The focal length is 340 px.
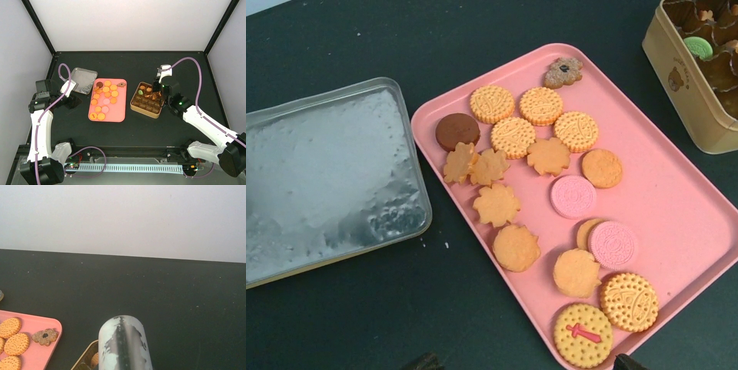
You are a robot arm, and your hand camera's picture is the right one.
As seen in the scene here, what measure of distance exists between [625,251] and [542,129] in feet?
0.498

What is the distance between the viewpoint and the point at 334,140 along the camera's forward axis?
1.182ft

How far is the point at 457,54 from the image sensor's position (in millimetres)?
412

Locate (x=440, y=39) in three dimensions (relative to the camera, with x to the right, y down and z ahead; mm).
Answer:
(-63, -180, 425)

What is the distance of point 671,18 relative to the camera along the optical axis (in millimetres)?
372

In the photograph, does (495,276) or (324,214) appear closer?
(495,276)

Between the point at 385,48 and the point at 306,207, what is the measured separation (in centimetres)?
21.3

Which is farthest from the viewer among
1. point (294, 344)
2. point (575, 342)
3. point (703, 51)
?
point (703, 51)

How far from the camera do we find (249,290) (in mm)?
306

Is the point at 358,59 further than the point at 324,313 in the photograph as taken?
Yes

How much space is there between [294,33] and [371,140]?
0.675ft

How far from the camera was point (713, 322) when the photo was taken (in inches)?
10.50

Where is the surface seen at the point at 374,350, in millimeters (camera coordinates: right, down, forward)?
(-95, 133, 278)

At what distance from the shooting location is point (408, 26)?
43.7 cm

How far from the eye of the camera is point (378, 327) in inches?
11.24

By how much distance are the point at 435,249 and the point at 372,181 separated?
93mm

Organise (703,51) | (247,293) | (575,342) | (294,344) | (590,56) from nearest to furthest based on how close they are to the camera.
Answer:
1. (575,342)
2. (294,344)
3. (247,293)
4. (703,51)
5. (590,56)

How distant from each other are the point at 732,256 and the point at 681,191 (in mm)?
74

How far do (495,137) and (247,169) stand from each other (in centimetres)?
24.8

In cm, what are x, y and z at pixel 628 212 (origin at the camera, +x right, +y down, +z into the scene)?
(13.2, 2.6, 31.1)

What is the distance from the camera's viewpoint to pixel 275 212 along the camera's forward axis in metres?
0.331

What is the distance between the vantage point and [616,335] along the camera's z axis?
26.5 centimetres
